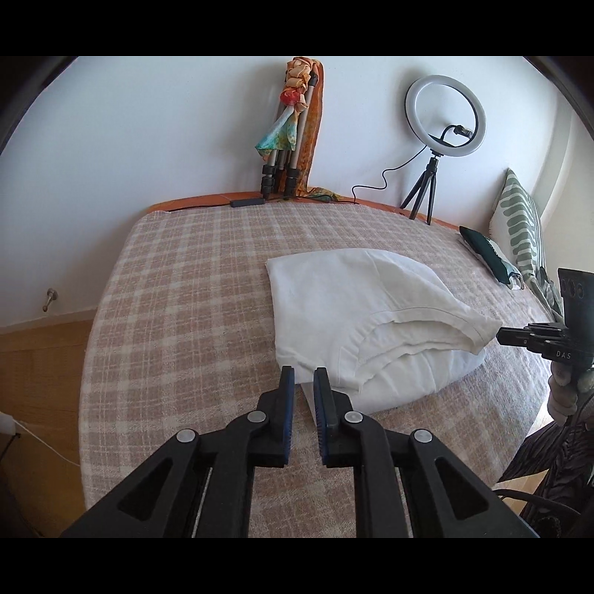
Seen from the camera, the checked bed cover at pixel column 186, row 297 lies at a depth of two hundred twenty-nine millimetres.
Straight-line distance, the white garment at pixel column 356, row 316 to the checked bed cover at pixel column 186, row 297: one hundred eighty-one millimetres.
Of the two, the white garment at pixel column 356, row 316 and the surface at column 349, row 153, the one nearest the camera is the white garment at pixel column 356, row 316.
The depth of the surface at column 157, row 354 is one hundred eighty millimetres.
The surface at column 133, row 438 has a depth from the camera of one hundred twenty-five millimetres.
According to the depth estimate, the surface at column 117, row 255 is four hundred fifty millimetres from the camera.
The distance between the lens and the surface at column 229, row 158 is three hundred ninety-two millimetres.
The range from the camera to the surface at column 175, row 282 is two hundred forty-one millimetres.
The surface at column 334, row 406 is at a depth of eighty-five millimetres.
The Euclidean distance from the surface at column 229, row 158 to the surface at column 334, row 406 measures five hundred seven millimetres.
